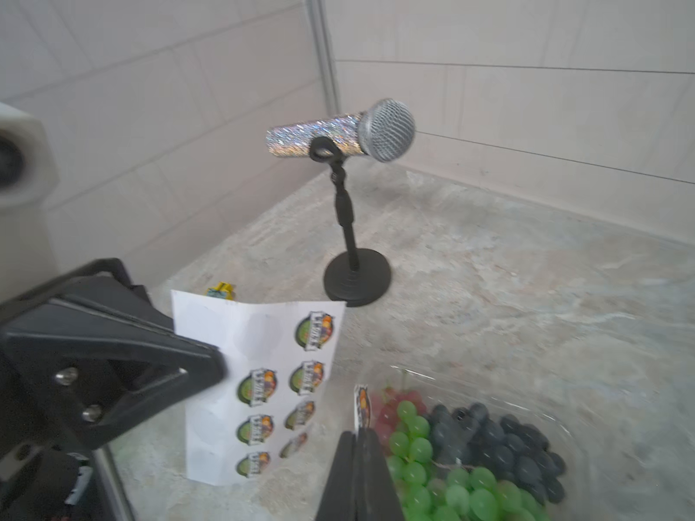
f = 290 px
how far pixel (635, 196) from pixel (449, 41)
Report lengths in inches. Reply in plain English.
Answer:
Taking depth into account, pixel (635, 196) and pixel (449, 41) are 15.2 inches apart.
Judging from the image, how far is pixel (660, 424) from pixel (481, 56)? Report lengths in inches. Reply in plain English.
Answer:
distance from pixel (660, 424) to pixel (481, 56) is roughly 21.0 inches
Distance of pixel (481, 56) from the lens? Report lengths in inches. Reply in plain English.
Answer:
From where the picture was taken, pixel (481, 56) is about 19.9 inches away.
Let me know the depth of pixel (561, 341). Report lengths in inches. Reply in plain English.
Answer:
Seen from the camera, pixel (561, 341) lies at a depth of 14.1 inches.
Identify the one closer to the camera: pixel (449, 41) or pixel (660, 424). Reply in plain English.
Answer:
Between pixel (449, 41) and pixel (660, 424), the lens is nearest to pixel (660, 424).
